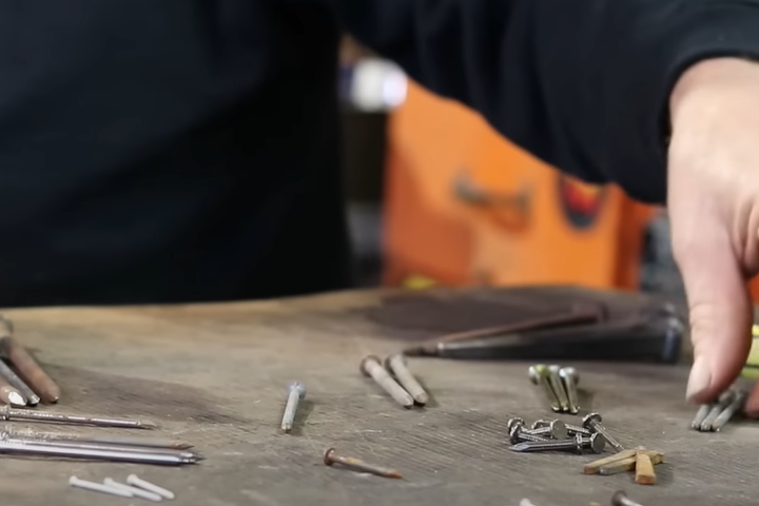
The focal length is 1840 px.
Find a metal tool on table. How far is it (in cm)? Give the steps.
Position in the image: (571, 337)
Endpoints: (407, 351), (685, 332)
Size in pixels = √((685 − 407)² + (351 − 332)²) = 279 px
Physical size ≈ 19.5 cm
Depth = focal length × physical size ÷ size in pixels = 1840 × 19.5 ÷ 279 = 128.6 cm
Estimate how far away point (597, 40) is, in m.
1.348
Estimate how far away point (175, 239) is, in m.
1.551
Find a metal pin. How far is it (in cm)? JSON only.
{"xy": [58, 416], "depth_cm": 102.5}
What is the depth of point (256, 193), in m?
1.614
